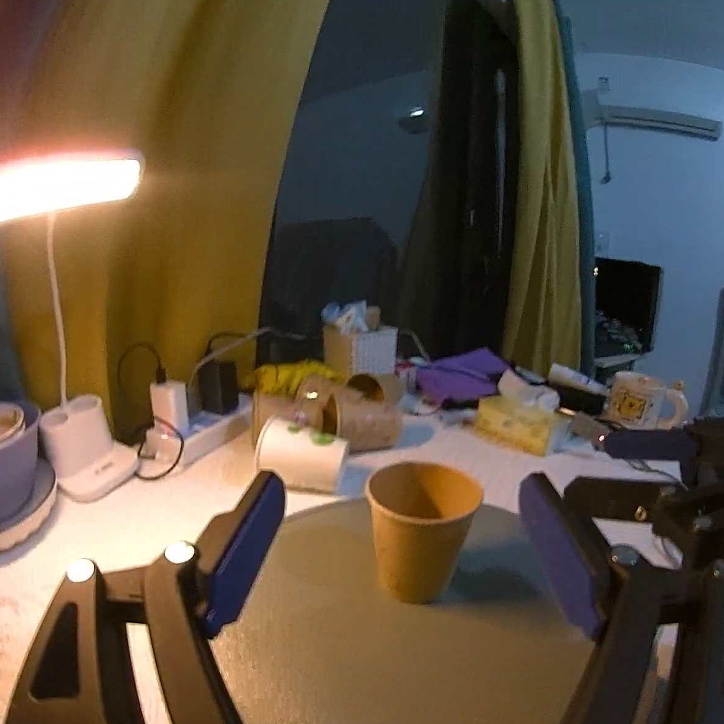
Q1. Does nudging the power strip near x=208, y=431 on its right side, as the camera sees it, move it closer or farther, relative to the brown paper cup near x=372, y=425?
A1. Farther

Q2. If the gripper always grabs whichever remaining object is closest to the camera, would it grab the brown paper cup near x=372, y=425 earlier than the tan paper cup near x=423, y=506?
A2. No

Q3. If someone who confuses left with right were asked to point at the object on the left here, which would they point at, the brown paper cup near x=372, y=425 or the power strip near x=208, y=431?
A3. The brown paper cup

